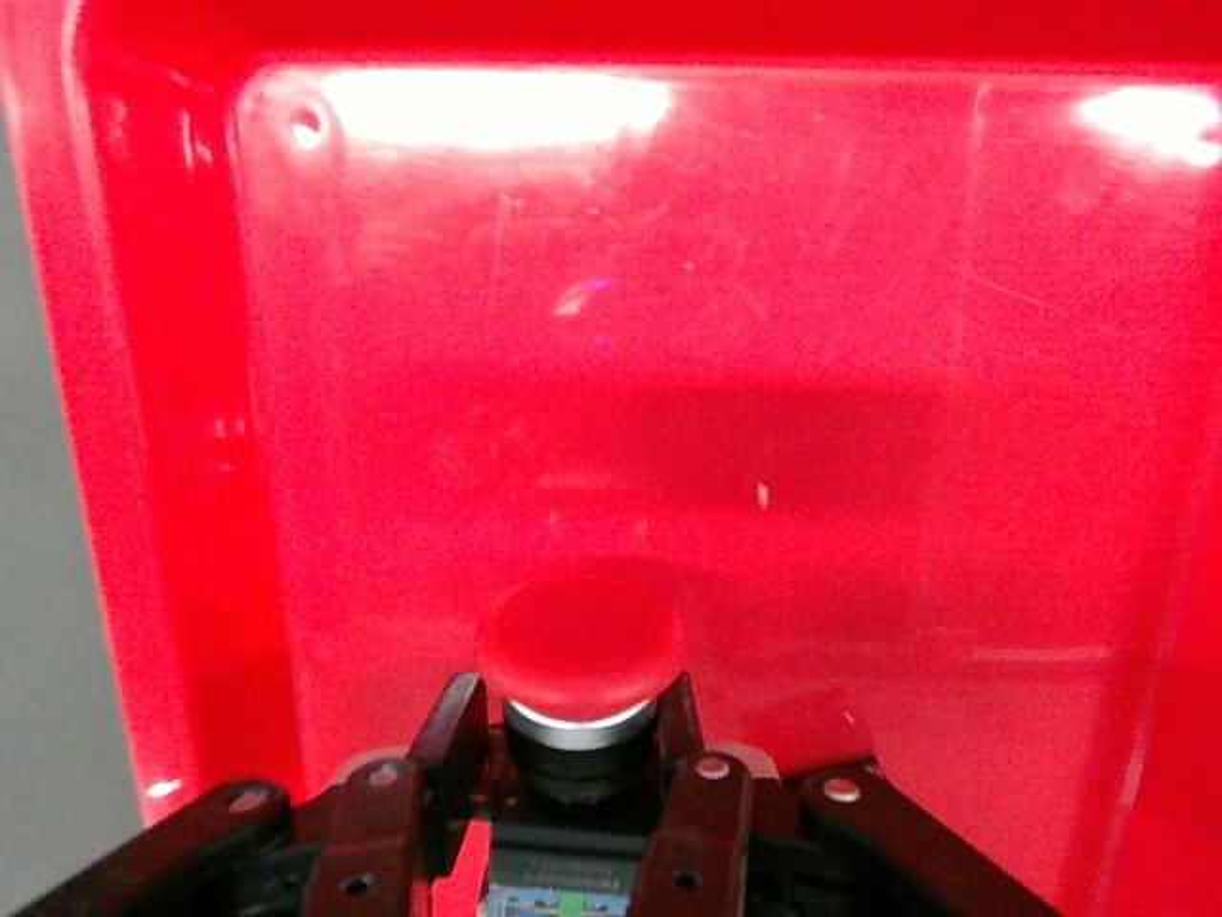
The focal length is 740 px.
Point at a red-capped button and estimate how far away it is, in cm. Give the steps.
Location: (583, 648)
Edge pixels: (479, 662), (682, 636)
Apparent size = sqrt((682 - 479)^2 + (662 - 636)^2) = 205 px
True size: about 3.6 cm
Distance from the camera = focal length * true size / apparent size = 740 * 3.6 / 205 = 13.0 cm
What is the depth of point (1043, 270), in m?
0.16
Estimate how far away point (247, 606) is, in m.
0.17
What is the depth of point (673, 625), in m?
0.14
